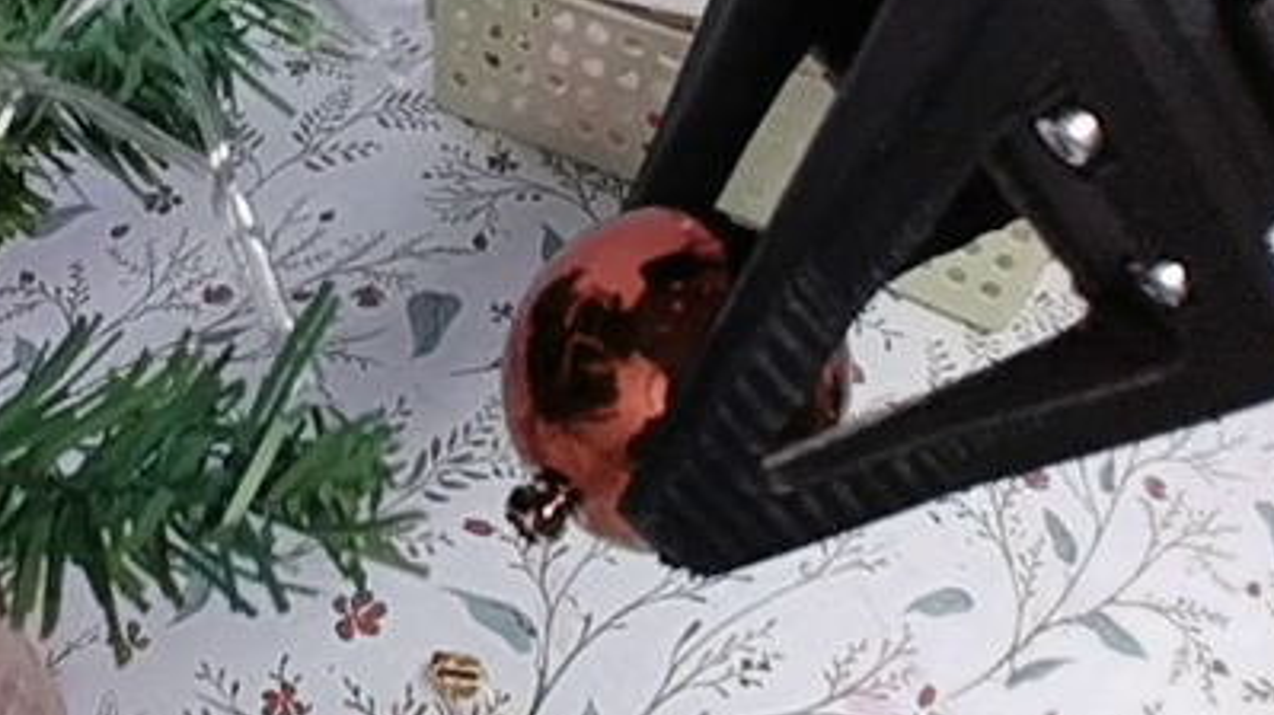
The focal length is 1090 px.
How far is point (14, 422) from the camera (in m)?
0.131
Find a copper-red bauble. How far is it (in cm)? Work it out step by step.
Position in the image: (617, 314)
Opposite edges: (538, 539), (656, 208)
Size in the image = sqrt((656 - 538)^2 + (539 - 208)^2) = 351 px
Physical size ≈ 4.5 cm
Distance from the camera = focal length * physical size / size in the image = 1090 * 4.5 / 351 = 14.0 cm
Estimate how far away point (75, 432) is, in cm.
12.7
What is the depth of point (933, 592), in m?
0.327
